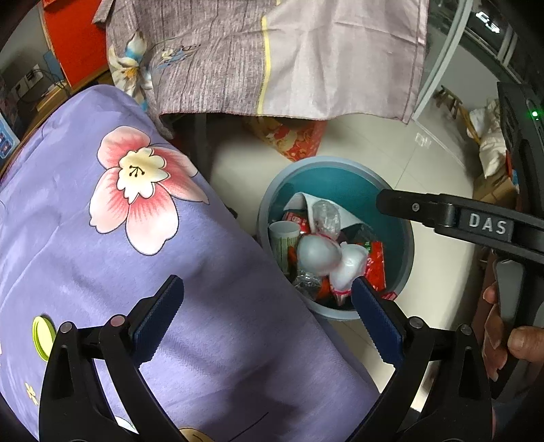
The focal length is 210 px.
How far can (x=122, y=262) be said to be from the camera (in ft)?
0.516

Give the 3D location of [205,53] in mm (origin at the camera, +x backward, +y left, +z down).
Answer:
(-342, 135, -372)

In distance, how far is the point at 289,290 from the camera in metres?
0.179

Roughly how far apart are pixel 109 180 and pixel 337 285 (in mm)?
303

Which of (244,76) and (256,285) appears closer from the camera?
(256,285)

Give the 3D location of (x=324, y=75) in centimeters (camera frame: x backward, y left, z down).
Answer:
(-36.7, -13.0, -31.9)

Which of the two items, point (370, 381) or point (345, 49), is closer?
point (370, 381)

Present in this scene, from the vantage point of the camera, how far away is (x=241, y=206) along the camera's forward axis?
0.751 meters

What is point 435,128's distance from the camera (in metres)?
1.134

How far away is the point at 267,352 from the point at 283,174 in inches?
8.48

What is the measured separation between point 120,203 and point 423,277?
960 millimetres

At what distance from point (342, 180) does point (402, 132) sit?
3.707ft

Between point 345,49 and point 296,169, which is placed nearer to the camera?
point 296,169

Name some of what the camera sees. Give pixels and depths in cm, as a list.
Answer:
- paper cup (283, 235): 30.6 cm
- bin (339, 163): 30.3 cm
- white egg-shaped shell (317, 255): 25.4 cm
- purple flowered cloth (102, 238): 16.2 cm

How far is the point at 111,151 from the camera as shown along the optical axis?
0.578ft

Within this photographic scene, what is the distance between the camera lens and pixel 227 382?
121 millimetres

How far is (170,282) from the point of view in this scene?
0.095 metres

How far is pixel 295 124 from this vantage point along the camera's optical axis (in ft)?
2.208
